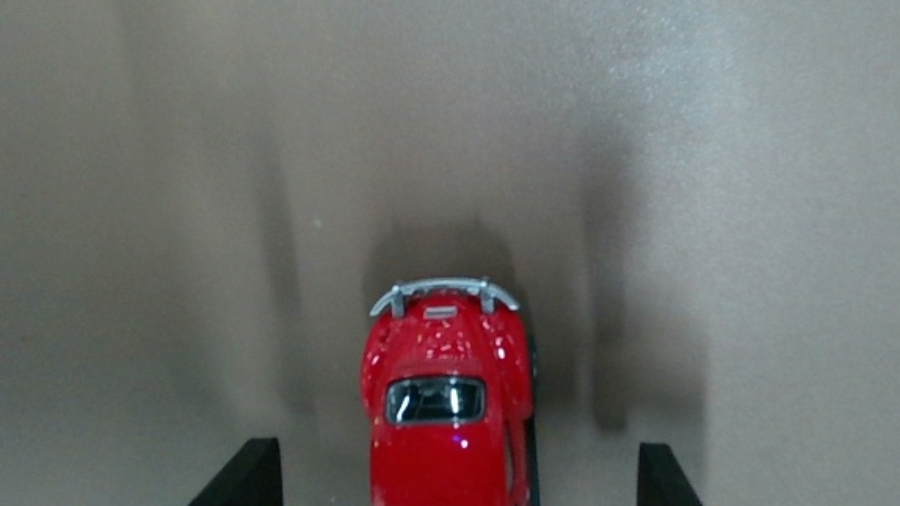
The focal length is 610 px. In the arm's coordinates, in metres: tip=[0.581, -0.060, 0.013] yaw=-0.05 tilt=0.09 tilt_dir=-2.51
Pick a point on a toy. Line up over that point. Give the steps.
Toy: pixel (452, 462)
Where the gripper would land: (465, 458)
Offset right in the picture ~ 0.000 m
Offset up in the picture ~ 0.013 m
Picture right, in the arm's axes = (cos(yaw), sin(yaw)) = (cos(-0.05), sin(-0.05)) = (0.999, -0.050)
Picture up, in the arm's axes = (-sin(yaw), cos(yaw)) = (0.050, 0.999)
Move = offset right * picture right + offset up * picture up = 0.000 * (0.999, -0.050) + 0.013 * (0.050, 0.999) = (0.001, 0.013) m
Goal = tip + move = (0.581, -0.060) + (0.001, 0.013) = (0.582, -0.047) m
Distance to move = sqrt(0.001**2 + 0.013**2) = 0.013 m
Lined up to begin with (within 0.02 m)? 0.013 < 0.02, so yes
